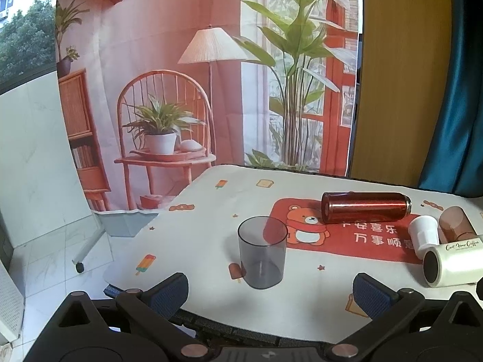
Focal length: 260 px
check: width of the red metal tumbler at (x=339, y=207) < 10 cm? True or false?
True.
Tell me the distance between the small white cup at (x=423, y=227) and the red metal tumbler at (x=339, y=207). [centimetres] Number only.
17
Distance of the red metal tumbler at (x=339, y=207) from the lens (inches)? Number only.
19
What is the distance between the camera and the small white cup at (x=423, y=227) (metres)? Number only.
0.42
